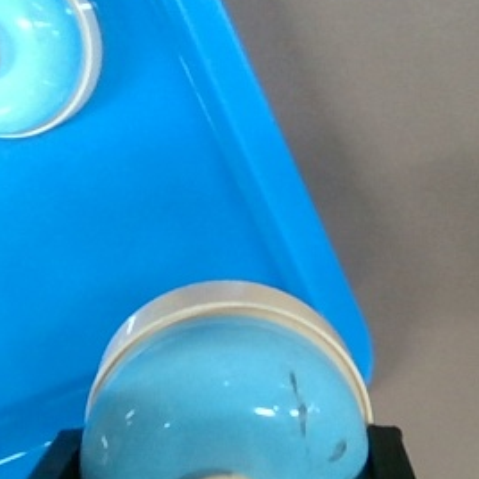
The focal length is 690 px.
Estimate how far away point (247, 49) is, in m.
0.25
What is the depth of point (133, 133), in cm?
25.9
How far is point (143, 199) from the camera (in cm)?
26.6
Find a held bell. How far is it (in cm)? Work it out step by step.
Position in the image: (224, 444)
Edges: (84, 433), (366, 455)
Size in the image = sqrt((366 - 84)**2 + (455 - 433)**2) = 283 px
Real size ~ 5.5 cm
Depth = focal length * real size / size in the image = 690 * 5.5 / 283 = 13.4 cm
